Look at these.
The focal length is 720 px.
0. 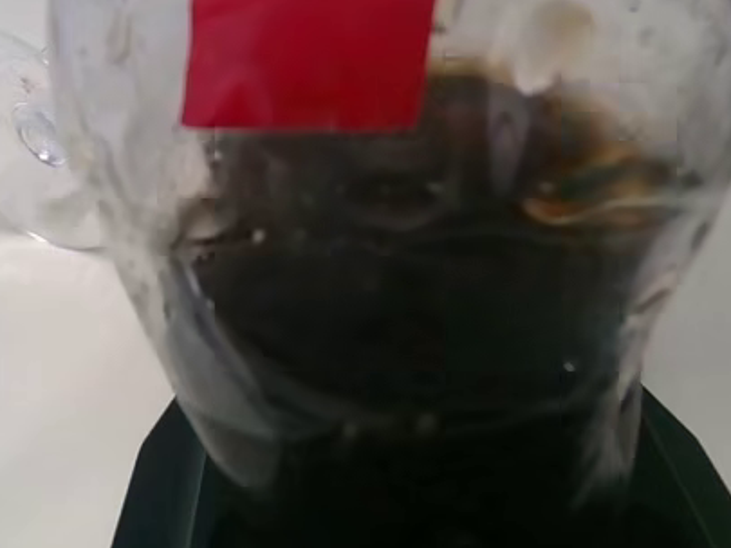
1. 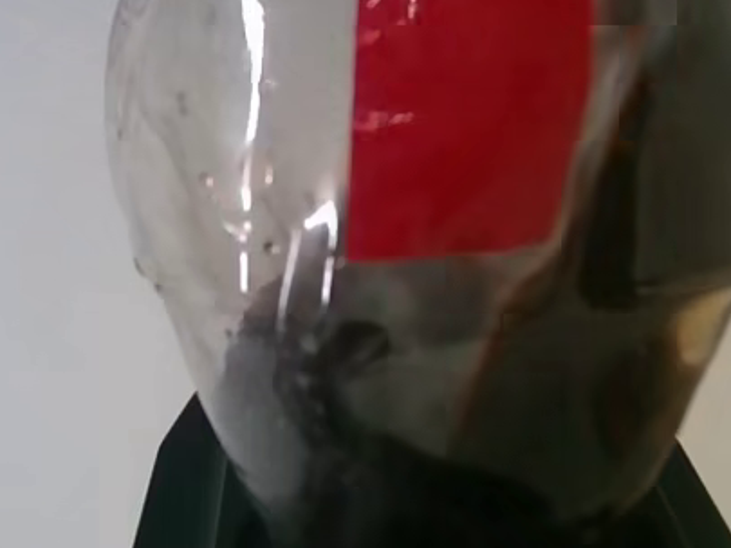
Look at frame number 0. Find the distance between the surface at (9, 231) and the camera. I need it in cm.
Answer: 23.2
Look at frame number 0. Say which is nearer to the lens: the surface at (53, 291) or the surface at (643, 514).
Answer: surface at (643, 514)
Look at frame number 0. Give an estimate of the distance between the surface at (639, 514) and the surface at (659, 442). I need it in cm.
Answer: 0.8
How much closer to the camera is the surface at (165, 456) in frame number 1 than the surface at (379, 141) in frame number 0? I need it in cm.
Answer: 4.6
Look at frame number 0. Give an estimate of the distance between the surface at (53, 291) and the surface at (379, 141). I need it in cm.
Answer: 13.9
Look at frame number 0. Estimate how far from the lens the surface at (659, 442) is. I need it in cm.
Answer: 7.2
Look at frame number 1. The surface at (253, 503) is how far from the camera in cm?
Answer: 6.6
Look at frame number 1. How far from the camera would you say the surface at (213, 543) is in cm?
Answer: 6.3
